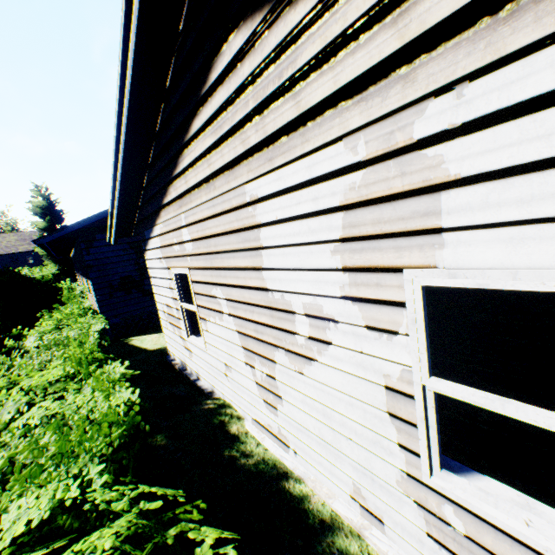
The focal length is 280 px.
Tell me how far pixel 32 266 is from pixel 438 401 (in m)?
73.8

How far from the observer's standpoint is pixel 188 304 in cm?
550

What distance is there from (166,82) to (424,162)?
3.95 metres

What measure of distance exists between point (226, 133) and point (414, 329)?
271 cm

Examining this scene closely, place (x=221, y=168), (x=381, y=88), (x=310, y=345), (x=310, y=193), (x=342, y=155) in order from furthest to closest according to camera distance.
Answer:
1. (x=221, y=168)
2. (x=310, y=345)
3. (x=310, y=193)
4. (x=342, y=155)
5. (x=381, y=88)

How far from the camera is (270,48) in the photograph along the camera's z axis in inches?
89.6

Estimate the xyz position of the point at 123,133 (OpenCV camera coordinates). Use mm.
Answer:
(-2440, -2275, 4398)

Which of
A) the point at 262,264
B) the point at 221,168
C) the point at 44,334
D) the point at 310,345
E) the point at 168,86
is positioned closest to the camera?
the point at 310,345

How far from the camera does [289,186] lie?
247 cm

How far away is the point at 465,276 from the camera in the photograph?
1.52 meters

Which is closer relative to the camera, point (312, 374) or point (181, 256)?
point (312, 374)

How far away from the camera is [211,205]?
373 centimetres

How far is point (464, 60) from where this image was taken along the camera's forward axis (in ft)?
4.36

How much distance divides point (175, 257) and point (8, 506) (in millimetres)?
4155

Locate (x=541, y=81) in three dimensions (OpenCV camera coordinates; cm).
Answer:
(109, -81, 115)

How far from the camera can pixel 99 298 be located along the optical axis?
10906 millimetres

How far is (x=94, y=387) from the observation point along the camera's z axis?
8.75 feet

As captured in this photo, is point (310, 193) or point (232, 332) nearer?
point (310, 193)

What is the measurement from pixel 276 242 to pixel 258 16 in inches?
73.8

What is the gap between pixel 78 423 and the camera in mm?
1997

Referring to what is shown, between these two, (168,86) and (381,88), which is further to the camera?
(168,86)

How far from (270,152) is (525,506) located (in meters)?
3.16

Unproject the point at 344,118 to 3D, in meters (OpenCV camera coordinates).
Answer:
(0.46, -1.09, 1.89)
